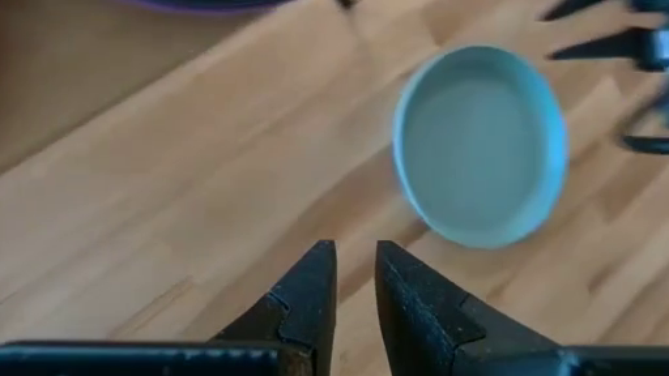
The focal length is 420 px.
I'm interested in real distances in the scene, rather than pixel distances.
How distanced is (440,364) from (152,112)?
11.98 inches

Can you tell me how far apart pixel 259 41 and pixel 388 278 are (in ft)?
0.974

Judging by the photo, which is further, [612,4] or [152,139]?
[612,4]

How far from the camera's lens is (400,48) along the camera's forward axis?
0.384 meters

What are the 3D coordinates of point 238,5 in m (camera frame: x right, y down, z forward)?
(-0.036, -0.069, 0.159)

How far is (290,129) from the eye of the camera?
35.0 cm

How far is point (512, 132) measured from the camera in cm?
42.4

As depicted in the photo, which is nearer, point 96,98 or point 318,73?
point 96,98

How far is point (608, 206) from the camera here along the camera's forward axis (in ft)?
1.539

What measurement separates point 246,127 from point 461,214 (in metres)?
0.215

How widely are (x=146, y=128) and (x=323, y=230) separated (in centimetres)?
16.1

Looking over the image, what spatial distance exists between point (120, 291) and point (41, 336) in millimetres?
59

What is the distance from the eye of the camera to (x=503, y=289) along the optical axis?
42.2cm

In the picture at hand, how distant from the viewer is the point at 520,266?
1.407 feet

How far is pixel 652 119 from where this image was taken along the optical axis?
492 millimetres

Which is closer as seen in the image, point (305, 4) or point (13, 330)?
point (13, 330)

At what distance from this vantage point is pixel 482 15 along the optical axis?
414mm

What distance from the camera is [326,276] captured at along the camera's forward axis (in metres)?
0.082

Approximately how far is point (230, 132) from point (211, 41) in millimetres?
150

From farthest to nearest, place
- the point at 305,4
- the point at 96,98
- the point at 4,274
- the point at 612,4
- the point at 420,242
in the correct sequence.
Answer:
the point at 612,4, the point at 420,242, the point at 305,4, the point at 4,274, the point at 96,98

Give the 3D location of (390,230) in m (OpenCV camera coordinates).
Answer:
(0.049, 0.038, 0.381)

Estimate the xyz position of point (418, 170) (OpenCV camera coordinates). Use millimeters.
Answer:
(76, -16, 387)

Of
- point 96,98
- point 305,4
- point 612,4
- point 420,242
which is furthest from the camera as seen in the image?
point 612,4
